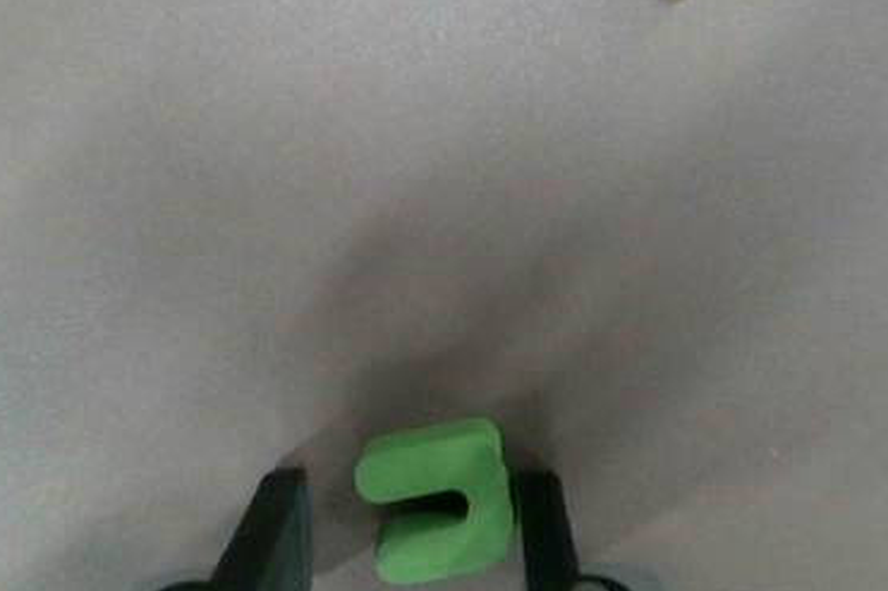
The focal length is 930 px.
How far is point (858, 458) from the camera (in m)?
0.15
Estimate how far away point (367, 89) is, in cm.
14.7
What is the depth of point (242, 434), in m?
0.15
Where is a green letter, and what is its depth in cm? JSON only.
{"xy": [439, 506], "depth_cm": 15.5}
